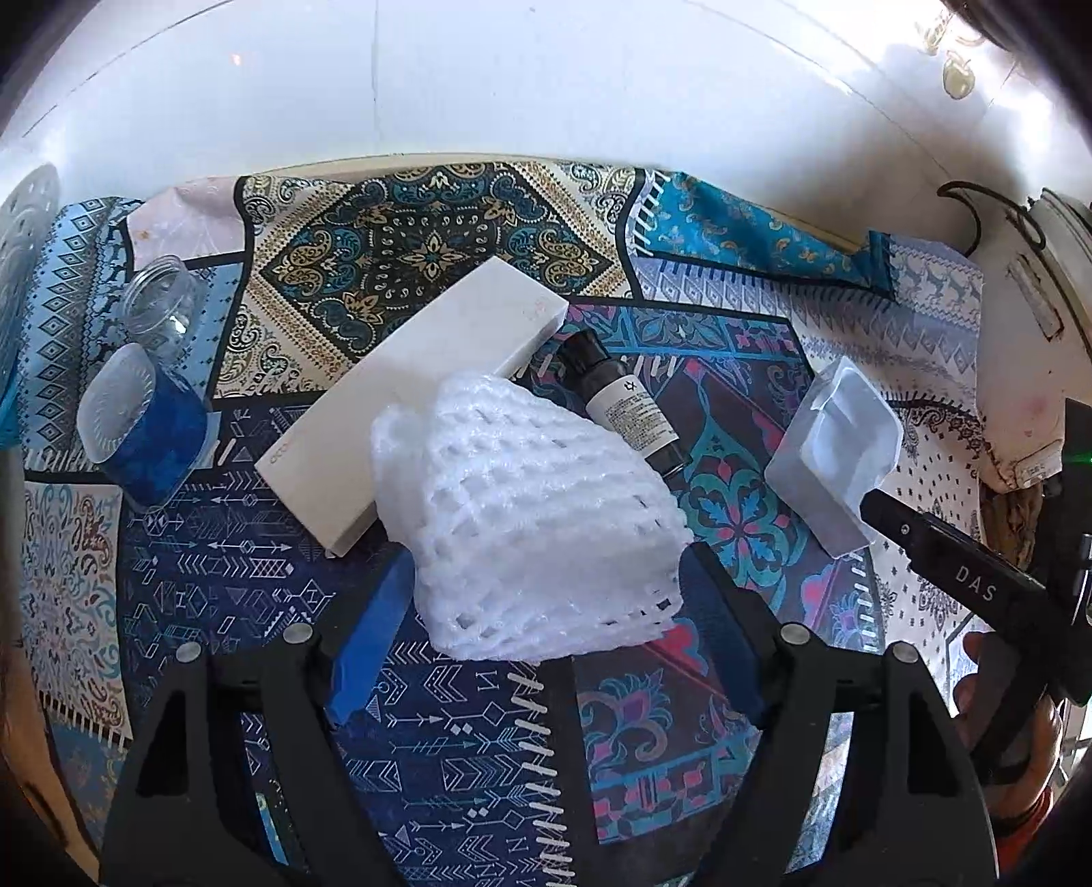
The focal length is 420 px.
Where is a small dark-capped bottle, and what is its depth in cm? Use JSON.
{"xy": [615, 398], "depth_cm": 17.0}
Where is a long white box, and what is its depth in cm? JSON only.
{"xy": [486, 325], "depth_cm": 18.1}
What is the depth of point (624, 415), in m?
0.168
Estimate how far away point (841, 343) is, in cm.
26.6
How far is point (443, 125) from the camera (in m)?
0.175
